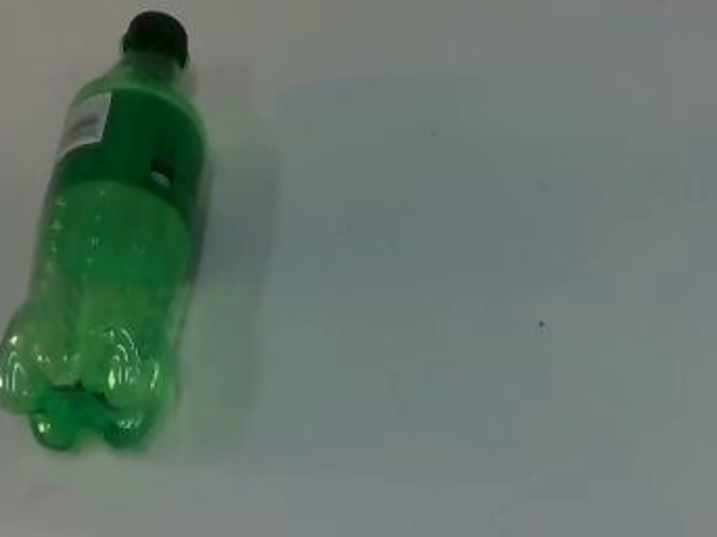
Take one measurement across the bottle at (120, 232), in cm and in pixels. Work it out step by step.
Physical size: about 6.0 cm
Endpoints: (40, 220), (193, 244)
Size in pixels = sqrt((193 - 40)^2 + (244 - 220)^2) = 155 px
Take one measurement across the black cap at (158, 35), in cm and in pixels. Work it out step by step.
Physical size: about 2.8 cm
Endpoints: (128, 27), (186, 44)
Size in pixels = sqrt((186 - 128)^2 + (44 - 27)^2) = 60 px
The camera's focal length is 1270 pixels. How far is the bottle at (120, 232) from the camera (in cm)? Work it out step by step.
Depth = focal length * physical size / size in pixels = 1270 * 6.0 / 155 = 49.2 cm
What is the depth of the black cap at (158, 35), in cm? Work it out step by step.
Depth = focal length * physical size / size in pixels = 1270 * 2.8 / 60 = 59.3 cm
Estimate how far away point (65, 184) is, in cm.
51.0
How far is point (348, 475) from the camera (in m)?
0.48
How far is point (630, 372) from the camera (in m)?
0.51
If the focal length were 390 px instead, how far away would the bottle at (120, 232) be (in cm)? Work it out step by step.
Depth = focal length * physical size / size in pixels = 390 * 6.0 / 155 = 15.1 cm
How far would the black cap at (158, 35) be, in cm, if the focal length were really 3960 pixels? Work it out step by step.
Depth = focal length * physical size / size in pixels = 3960 * 2.8 / 60 = 184.8 cm
